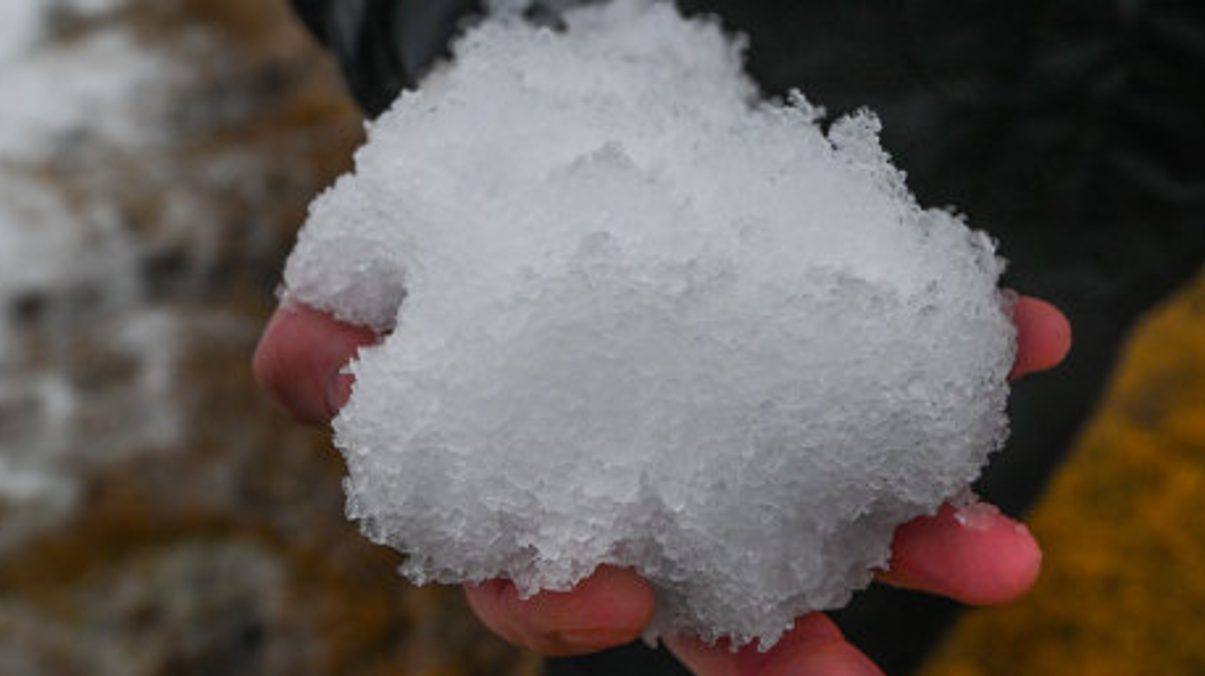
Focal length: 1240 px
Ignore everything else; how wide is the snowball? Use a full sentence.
The snowball is approximately 0.130 m in width.
